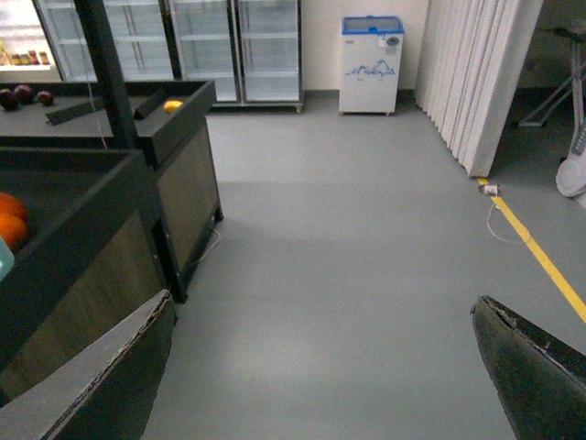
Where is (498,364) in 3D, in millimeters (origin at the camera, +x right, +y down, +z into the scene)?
(50, 34, 88)

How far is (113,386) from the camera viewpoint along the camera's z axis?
7.1 centimetres

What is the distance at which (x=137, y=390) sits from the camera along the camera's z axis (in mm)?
80

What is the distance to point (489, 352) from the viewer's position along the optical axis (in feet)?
0.30

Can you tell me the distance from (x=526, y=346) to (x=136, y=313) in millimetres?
89

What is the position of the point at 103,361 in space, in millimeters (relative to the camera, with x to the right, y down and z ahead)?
(-37, 27, 71)

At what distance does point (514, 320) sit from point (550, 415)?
2.0 centimetres

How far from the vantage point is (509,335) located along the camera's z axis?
0.08 m

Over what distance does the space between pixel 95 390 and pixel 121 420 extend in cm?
1.4

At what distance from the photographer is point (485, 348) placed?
0.307ft

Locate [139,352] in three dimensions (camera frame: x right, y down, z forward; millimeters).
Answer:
(-34, 28, 80)

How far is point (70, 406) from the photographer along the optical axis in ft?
0.20

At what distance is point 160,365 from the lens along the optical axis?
0.09 m

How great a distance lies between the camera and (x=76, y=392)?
0.06 m

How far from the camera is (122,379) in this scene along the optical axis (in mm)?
74
